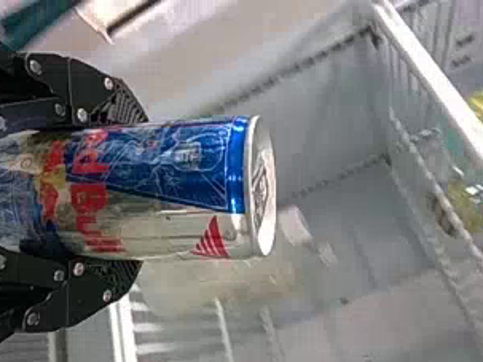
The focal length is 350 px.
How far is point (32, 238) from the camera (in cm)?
12.8
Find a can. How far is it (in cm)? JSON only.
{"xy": [145, 190], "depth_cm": 11.3}
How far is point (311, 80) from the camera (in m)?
0.354
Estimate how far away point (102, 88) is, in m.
0.147
